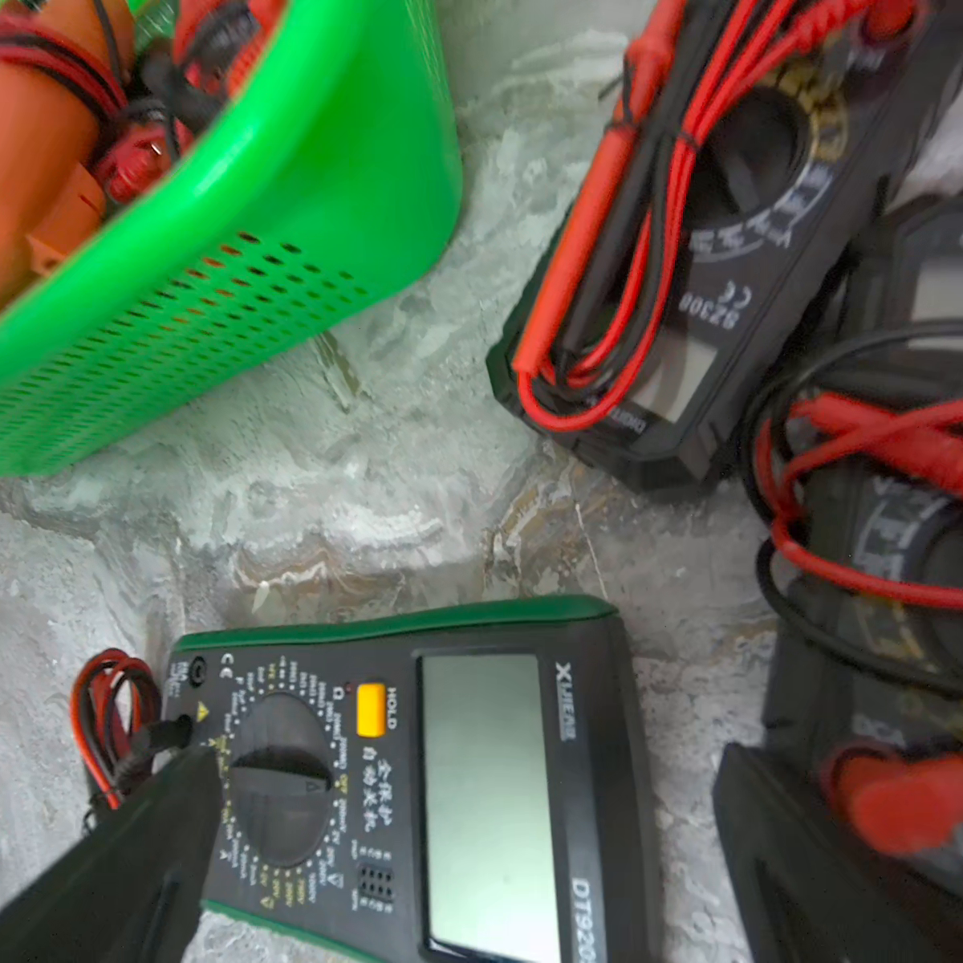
what in-plane offset gets the end effector aligned with the multimeter at pixel x=436, y=820 in the wrist cam view
(Unit: millimeters) Roughly is fine.
10 mm left, 46 mm down
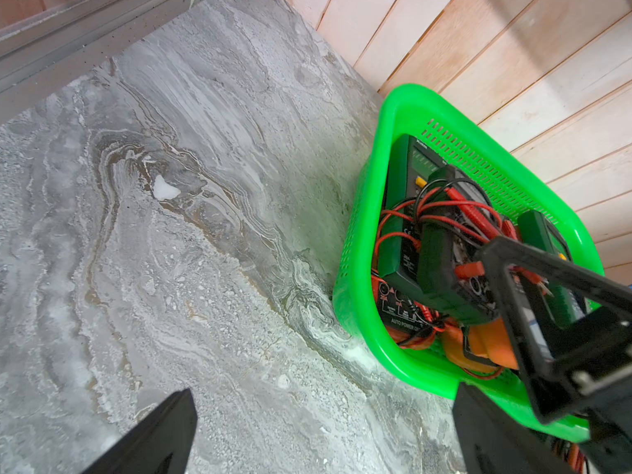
what in-plane offset gets the end effector aligned with the green basket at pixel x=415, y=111 in the wrist cam view
(Unit: millimeters) Roughly is fine.
92 mm right, 72 mm up
